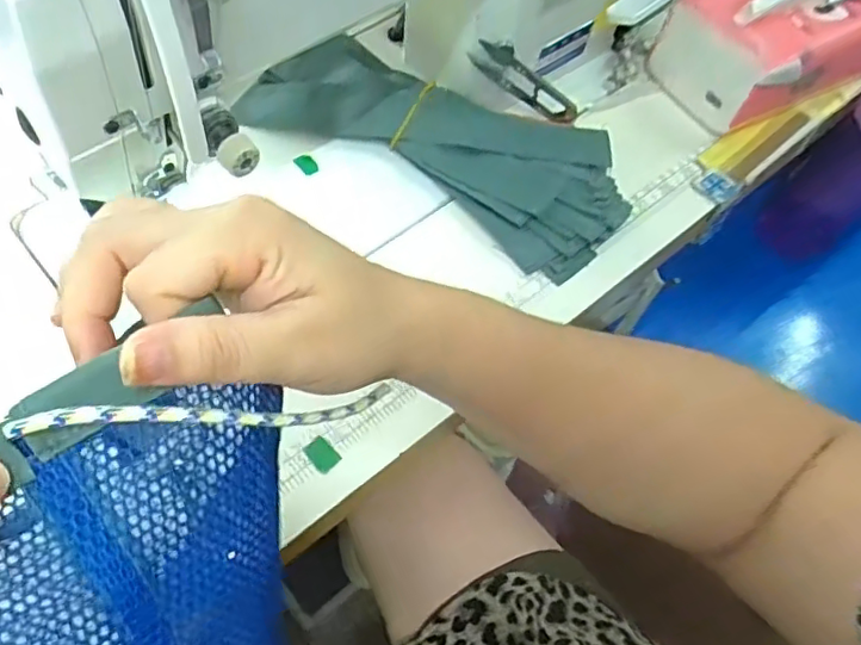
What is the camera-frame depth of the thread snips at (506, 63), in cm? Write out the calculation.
Edge pixels: (477, 41), (568, 123)
Actual size across the line of sight: about 9.0 cm
Size in the image = sqrt((568 - 477)^2 + (123 - 41)^2) = 122 px
Focal length: about 690 px
Distance from the camera = focal length * actual size / size in the image = 690 * 9.0 / 122 = 50.9 cm
